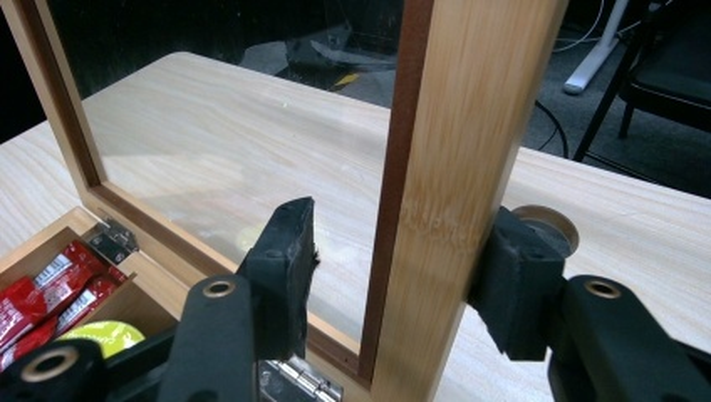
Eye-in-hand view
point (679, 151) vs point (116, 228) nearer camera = Point (116, 228)
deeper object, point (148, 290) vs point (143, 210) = Point (143, 210)
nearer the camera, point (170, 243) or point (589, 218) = Point (170, 243)
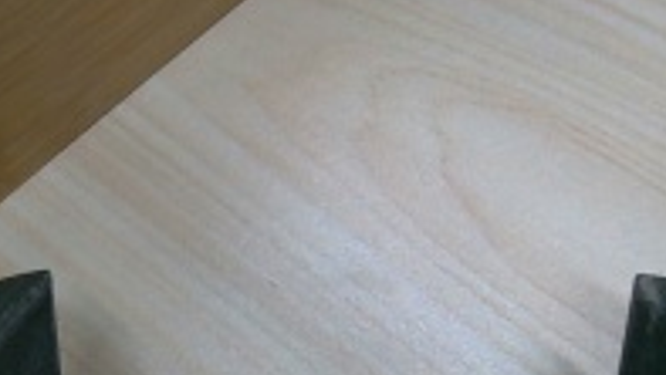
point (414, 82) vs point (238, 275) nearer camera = Point (238, 275)
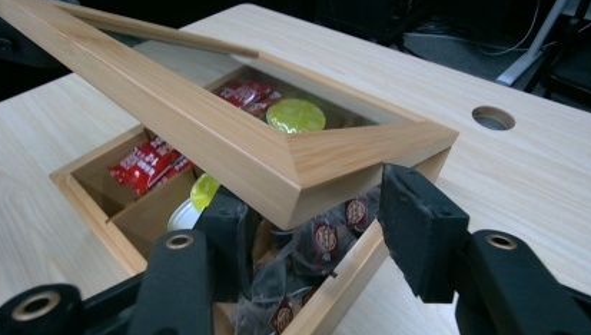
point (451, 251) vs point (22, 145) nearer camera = Point (451, 251)
